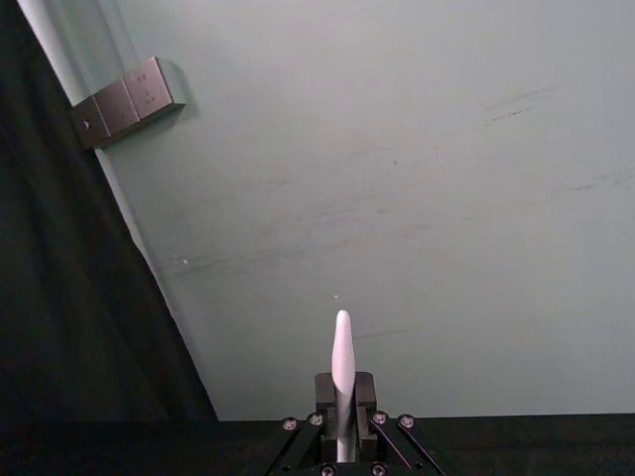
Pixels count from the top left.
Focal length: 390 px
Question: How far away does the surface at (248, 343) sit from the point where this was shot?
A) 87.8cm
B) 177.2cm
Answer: A)

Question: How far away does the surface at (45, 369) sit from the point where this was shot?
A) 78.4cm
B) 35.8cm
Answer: A)

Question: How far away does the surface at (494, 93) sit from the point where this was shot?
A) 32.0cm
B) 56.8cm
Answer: B)

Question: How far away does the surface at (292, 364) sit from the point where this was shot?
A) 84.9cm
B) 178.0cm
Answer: A)

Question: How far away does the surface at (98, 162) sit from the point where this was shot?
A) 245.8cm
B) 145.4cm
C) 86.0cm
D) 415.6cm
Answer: C)

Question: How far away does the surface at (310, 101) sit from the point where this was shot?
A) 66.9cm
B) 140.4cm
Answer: A)

